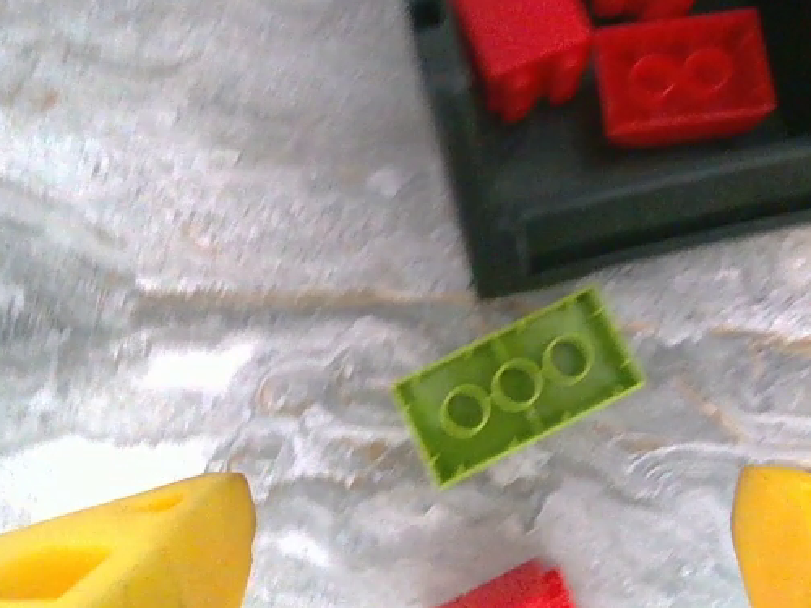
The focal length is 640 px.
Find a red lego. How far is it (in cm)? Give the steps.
Location: (686, 78)
Endpoints: (599, 91), (767, 67)
Size in the image = √((767 − 599)² + (91 − 67)²) = 170 px
Actual size ≈ 4.9 cm
Distance from the camera = focal length × actual size ÷ size in the image = 640 × 4.9 ÷ 170 = 18.4 cm
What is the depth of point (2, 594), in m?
0.064
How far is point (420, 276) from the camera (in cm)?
20.4
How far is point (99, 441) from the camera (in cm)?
19.8
